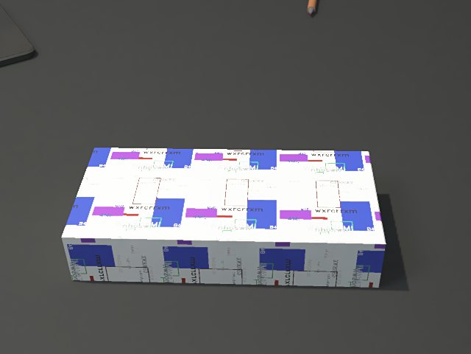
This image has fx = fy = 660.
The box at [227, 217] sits 375 mm from the camera.
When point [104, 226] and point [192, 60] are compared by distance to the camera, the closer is point [104, 226].
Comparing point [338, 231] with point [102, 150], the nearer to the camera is point [338, 231].
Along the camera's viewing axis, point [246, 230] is 366 mm out.
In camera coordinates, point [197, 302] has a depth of 374 mm.
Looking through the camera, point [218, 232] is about 365 mm away.
